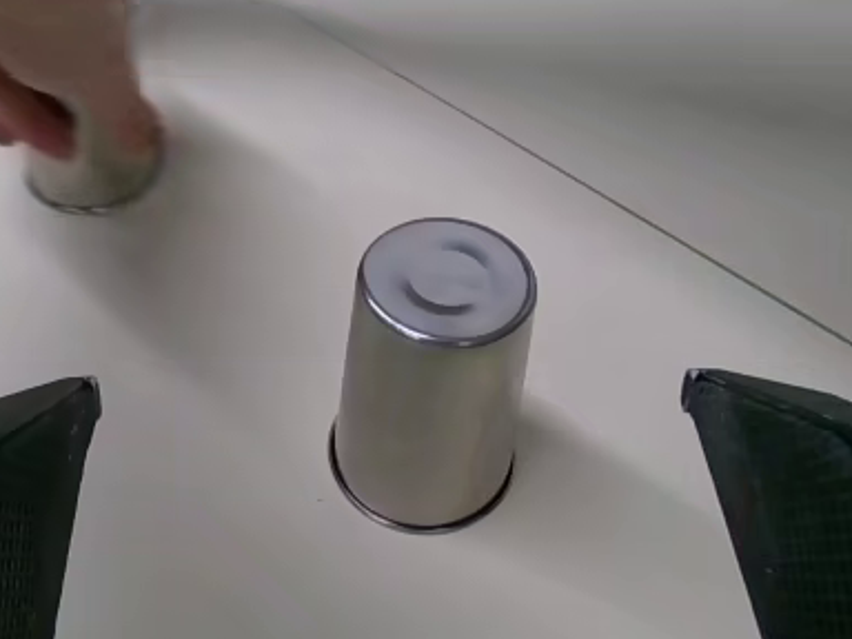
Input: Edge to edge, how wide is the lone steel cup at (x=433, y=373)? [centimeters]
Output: 4.6 cm.
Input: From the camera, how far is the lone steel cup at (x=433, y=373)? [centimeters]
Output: 21.0 cm.
